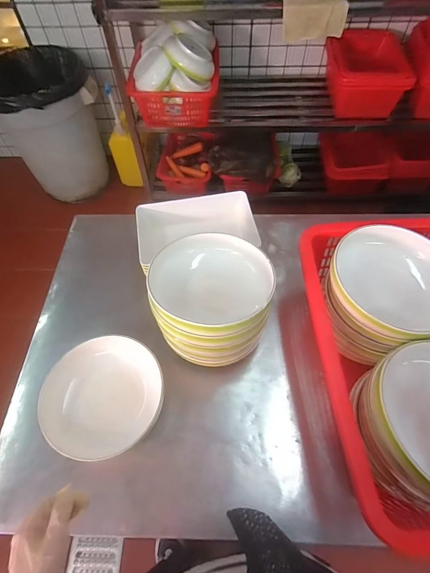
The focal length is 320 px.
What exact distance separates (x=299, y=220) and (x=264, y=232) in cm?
12.4

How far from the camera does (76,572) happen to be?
1.131 meters

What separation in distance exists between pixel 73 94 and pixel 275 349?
1632 millimetres

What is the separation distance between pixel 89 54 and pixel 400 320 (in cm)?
209.7

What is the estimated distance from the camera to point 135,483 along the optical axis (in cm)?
62.4

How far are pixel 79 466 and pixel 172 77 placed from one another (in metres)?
1.492

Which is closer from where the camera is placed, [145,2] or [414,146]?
[145,2]

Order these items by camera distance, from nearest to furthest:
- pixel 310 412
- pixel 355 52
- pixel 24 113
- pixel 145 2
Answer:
pixel 310 412 < pixel 145 2 < pixel 24 113 < pixel 355 52

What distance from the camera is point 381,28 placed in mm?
1685

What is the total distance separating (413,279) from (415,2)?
1476mm

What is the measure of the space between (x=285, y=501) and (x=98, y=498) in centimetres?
35.3

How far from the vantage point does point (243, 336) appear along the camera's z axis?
59.6 cm

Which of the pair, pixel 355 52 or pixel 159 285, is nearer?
pixel 159 285

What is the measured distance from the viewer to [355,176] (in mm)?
1883

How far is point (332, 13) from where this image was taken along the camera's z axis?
48.05 inches

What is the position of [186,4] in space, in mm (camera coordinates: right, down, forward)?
(-121, -1188, 1357)

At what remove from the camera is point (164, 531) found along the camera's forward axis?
594 millimetres

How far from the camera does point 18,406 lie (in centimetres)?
70.5

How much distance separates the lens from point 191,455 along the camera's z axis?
66.3 centimetres

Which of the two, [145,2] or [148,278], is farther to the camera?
[145,2]

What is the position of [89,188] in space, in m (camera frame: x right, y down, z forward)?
(-0.782, -0.609, 2.013)

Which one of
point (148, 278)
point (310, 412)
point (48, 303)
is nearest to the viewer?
point (148, 278)

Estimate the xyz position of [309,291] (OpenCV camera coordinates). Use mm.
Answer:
(186, 10, 633)
